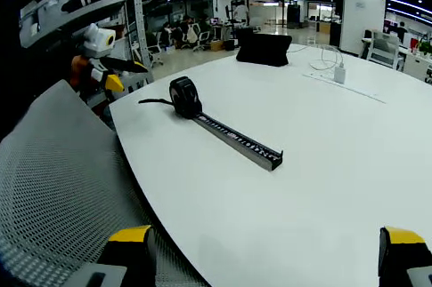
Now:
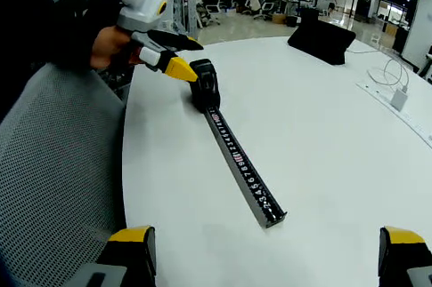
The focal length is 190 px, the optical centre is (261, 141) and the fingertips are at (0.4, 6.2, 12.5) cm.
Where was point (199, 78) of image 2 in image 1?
[184, 90]
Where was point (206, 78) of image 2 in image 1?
[189, 89]
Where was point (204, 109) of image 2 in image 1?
[192, 115]
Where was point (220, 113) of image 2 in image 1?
[204, 114]
